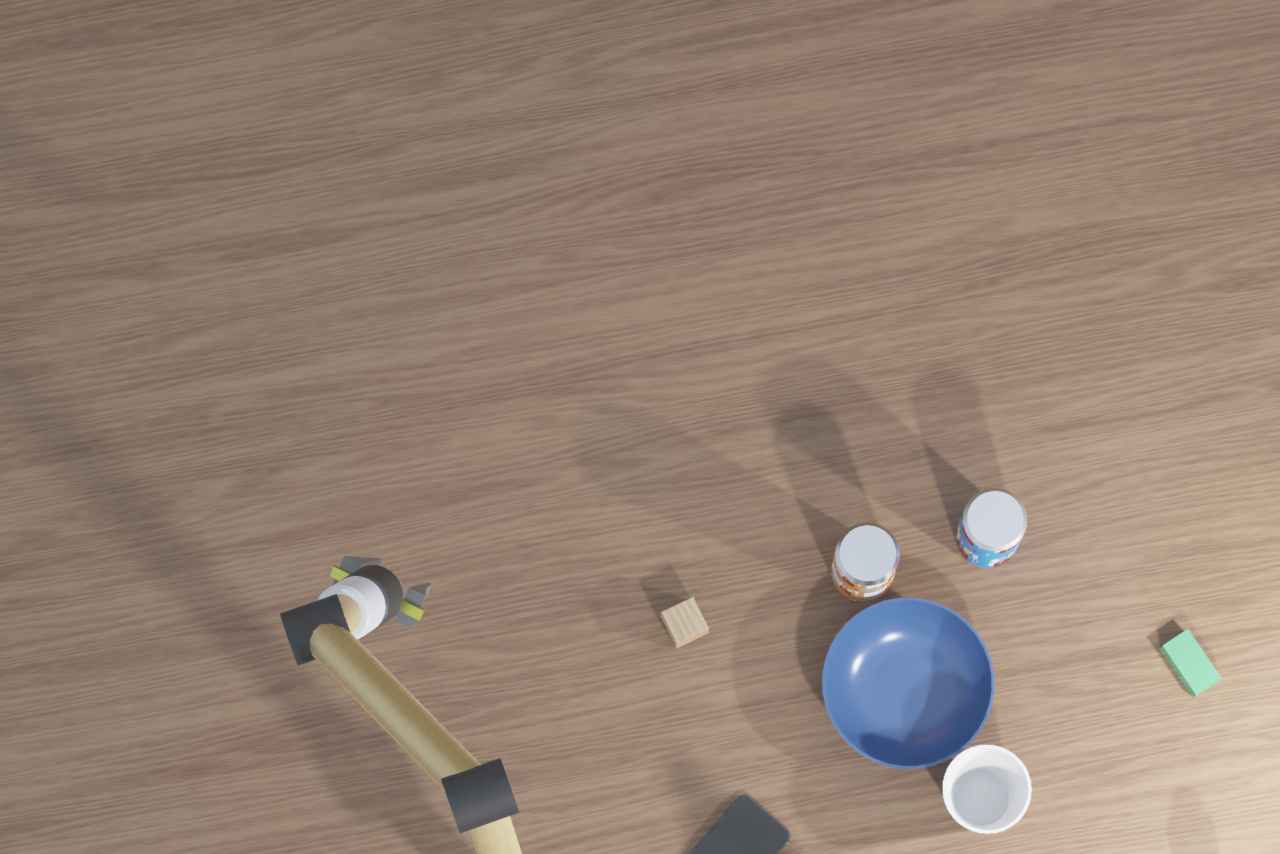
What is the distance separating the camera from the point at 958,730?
499.9cm

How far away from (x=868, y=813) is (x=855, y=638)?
183 mm

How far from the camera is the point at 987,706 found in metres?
4.977

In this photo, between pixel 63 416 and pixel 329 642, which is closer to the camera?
pixel 329 642

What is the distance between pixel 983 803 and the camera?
5.001 metres

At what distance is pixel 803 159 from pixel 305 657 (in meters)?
0.964

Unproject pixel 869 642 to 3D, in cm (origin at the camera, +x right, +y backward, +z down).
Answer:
(24.0, -502.3, 22.6)

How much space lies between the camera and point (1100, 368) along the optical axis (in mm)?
5088

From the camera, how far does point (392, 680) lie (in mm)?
4392

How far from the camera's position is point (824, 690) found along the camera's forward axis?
195.86 inches

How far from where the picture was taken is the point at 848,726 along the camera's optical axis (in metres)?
4.995

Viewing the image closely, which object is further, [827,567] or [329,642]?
[827,567]

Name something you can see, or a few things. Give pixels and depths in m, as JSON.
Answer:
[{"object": "bowl", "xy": [908, 683], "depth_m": 5.024}, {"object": "cup", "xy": [987, 789], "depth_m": 5.004}]

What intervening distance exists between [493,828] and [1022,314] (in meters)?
1.054

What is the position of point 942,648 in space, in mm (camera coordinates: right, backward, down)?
(317, -5025, 232)

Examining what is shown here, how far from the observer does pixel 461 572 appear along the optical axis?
5.050m

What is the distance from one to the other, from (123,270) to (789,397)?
721 millimetres
